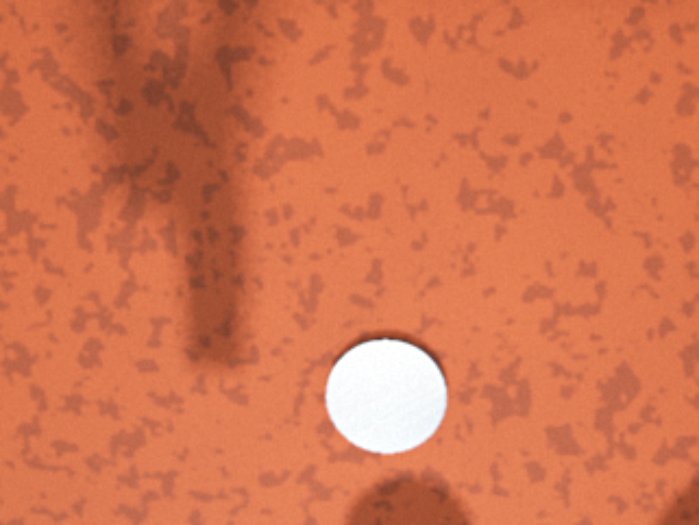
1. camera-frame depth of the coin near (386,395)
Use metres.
about 0.181 m
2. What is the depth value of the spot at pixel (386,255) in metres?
about 0.176 m
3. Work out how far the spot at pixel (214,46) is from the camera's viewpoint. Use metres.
about 0.170 m
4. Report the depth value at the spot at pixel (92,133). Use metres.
about 0.176 m
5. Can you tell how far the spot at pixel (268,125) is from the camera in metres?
about 0.173 m
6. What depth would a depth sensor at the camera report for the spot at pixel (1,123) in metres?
about 0.178 m
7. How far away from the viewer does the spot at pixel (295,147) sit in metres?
about 0.173 m
